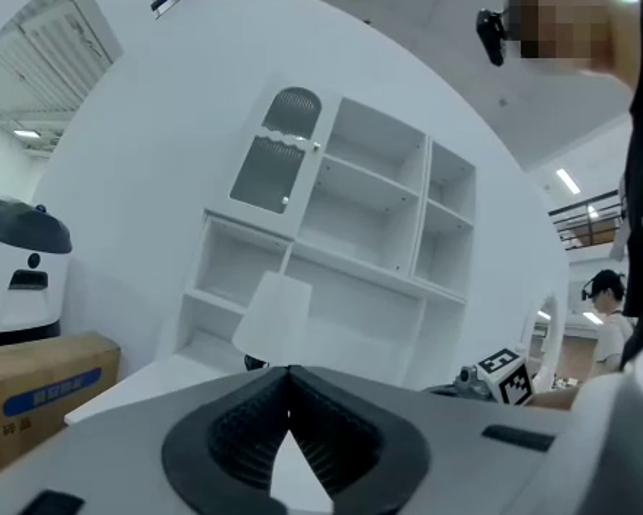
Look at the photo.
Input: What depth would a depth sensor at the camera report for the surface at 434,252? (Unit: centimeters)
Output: 103.9 cm.
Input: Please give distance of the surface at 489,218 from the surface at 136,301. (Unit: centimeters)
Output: 190.4 cm.
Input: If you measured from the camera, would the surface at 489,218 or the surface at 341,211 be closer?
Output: The surface at 341,211.
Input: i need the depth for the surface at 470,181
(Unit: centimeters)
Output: 92.3 cm.
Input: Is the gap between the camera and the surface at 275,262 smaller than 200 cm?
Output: Yes.
